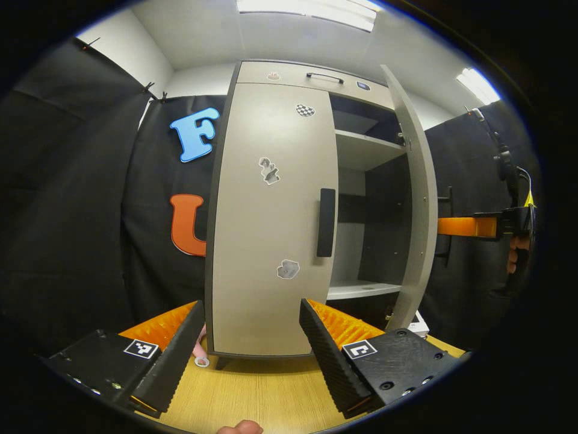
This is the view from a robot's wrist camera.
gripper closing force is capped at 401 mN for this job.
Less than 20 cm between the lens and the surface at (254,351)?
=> nope
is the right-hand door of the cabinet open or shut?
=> it's standing open.
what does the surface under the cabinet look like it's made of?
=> it looks like light-coloured wood.
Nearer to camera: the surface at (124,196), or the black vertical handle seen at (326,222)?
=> black vertical handle seen at (326,222)
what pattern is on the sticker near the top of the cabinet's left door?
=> it has a black and white checkered pattern.
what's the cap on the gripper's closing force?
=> 401 mN
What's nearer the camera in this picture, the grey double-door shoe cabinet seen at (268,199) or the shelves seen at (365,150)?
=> grey double-door shoe cabinet
